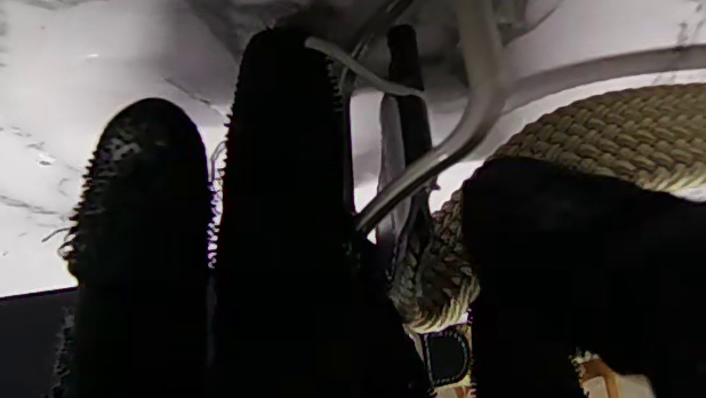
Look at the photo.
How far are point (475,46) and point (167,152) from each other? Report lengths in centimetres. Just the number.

5.8

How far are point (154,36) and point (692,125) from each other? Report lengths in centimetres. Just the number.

11.0

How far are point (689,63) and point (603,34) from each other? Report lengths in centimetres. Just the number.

3.6

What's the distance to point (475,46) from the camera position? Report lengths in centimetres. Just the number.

11.4

